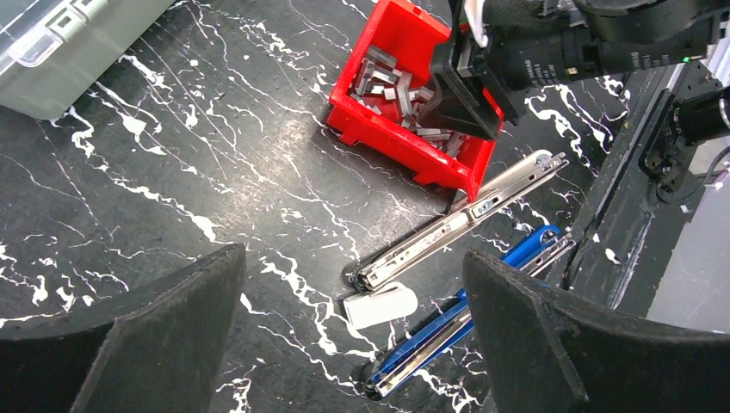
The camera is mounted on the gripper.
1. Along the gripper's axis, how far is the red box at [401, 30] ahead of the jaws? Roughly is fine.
28 centimeters
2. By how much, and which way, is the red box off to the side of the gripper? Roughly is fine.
right by 4 centimeters
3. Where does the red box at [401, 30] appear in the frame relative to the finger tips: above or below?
above
